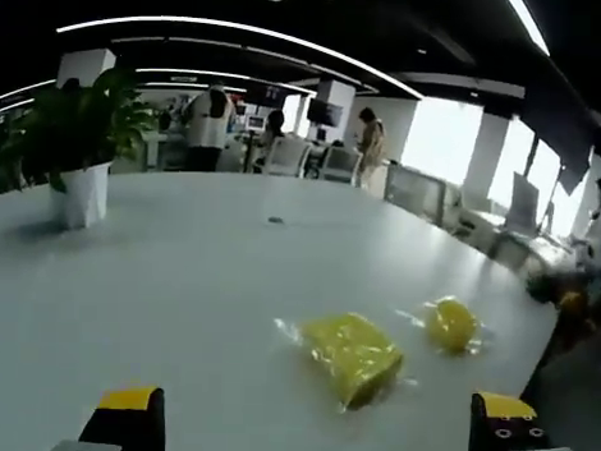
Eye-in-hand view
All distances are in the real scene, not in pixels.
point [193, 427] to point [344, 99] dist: 562.9 centimetres
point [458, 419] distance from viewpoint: 19.6 centimetres
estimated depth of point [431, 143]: 391.9 centimetres
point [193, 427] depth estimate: 16.2 centimetres
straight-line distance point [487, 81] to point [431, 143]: 153.2 centimetres
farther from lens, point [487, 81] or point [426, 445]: point [487, 81]
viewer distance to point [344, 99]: 499.2 centimetres
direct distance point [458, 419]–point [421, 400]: 5.2 centimetres
